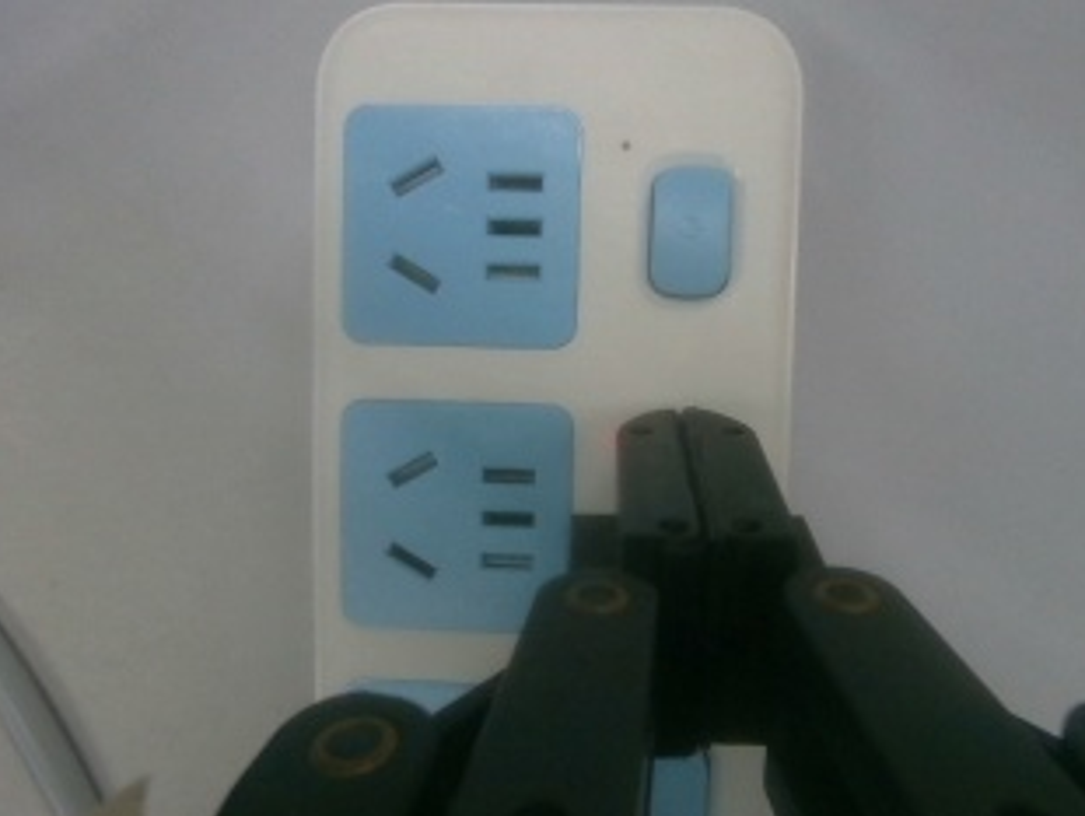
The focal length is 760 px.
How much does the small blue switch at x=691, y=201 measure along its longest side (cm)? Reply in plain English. The maximum extent of the small blue switch at x=691, y=201 is roughly 1.9 centimeters.
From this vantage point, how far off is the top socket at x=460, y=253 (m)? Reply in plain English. The estimated depth of the top socket at x=460, y=253 from the camera is 0.109 meters.
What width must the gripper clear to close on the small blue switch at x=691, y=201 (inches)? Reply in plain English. To fit around the small blue switch at x=691, y=201, the fingers should spread 0.4 inches.
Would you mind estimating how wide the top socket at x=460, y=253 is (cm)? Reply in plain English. The width across the top socket at x=460, y=253 works out to 3.4 centimeters.
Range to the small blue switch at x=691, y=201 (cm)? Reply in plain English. The estimated depth of the small blue switch at x=691, y=201 from the camera is 10.7 centimeters.
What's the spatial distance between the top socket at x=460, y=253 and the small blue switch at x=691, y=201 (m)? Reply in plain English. Straight-line distance, the top socket at x=460, y=253 to the small blue switch at x=691, y=201: 0.034 meters.
